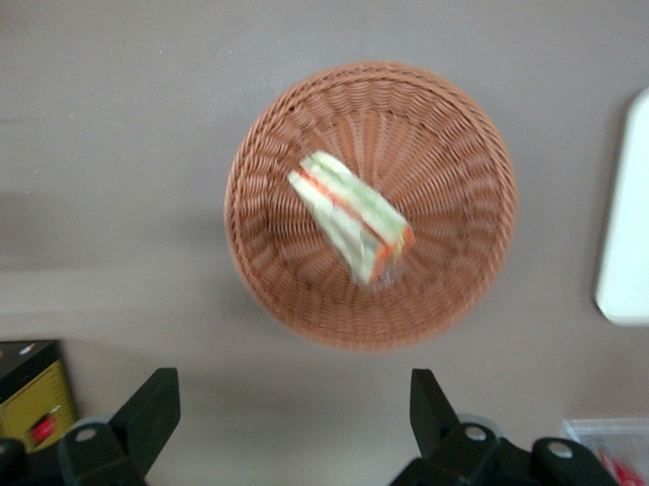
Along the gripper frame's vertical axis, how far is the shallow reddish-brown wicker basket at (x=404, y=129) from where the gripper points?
5.3 in up
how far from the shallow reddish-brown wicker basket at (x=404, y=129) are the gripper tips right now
12.7 in
